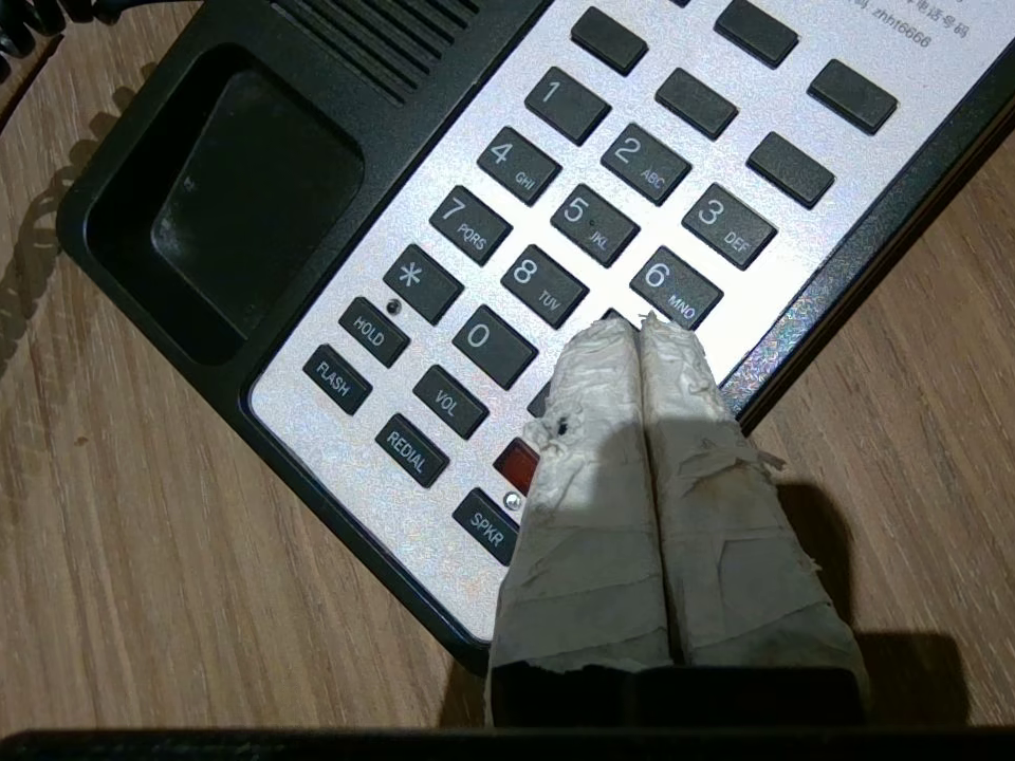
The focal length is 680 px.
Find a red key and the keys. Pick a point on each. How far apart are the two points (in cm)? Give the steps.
Red key: pixel (516, 463), depth ≈ 13.3 cm
Keys: pixel (573, 227), depth ≈ 13.3 cm
Gap across the image ≈ 4.7 cm
Depth gap = 13.3 − 13.3 = 0.0 cm
Distance = √(gap across the image² + depth gap²) = √(4.7² + 0.0²) = 4.7 cm
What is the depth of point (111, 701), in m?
0.17
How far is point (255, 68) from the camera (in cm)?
15.9
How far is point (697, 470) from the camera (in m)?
0.09
